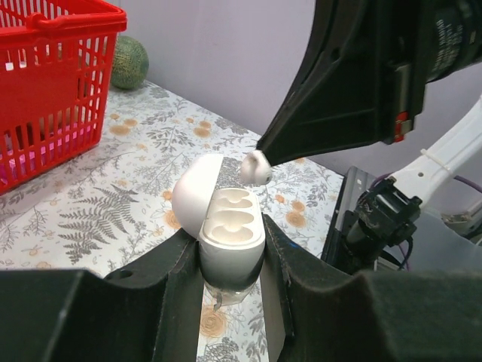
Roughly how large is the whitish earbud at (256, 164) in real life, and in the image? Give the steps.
Real span ≈ 2.2 cm
Opposite edges: (256, 150), (256, 184)
Span in pixels = 184 - 150 = 34 px
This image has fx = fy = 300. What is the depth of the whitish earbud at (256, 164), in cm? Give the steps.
Distance from the camera = focal length · real span / span in pixels = 300 · 2.2 / 34 = 19.4 cm
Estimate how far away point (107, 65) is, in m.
0.456
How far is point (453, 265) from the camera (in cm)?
58.3
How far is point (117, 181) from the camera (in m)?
0.508
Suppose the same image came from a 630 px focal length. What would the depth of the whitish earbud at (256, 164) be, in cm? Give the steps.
Distance from the camera = focal length · real span / span in pixels = 630 · 2.2 / 34 = 40.8 cm
